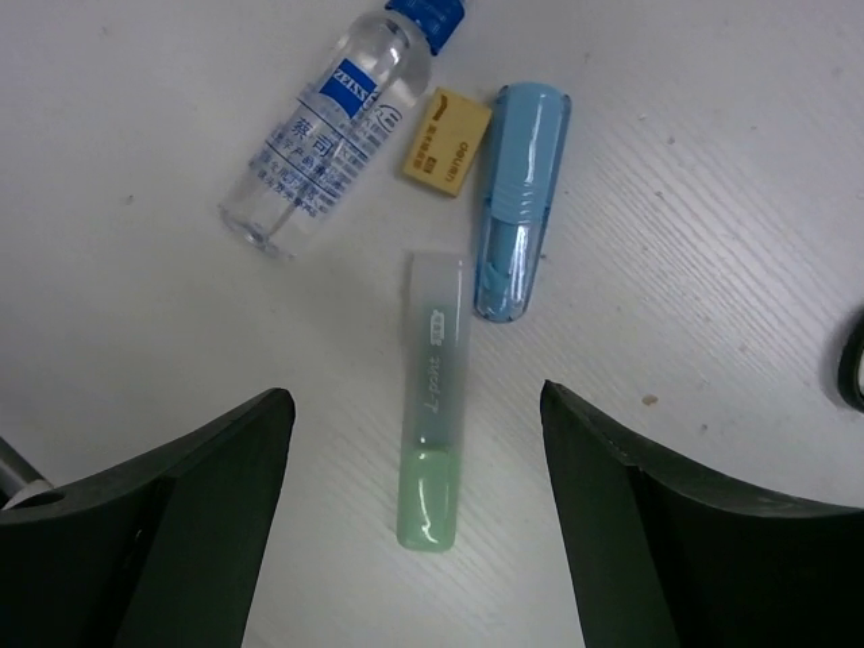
<question>Seen from the camera, is the motion left or right when the hand shifts sideways from where the blue cap at (532, 111) is to where the bottle at (313, 155) is?</question>
<answer>Left.</answer>
<question>A vertical line sweeps across the photo from left to right. Which does it reach last, the bottle at (313, 155) or the blue cap at (532, 111)?</question>
<answer>The blue cap.</answer>
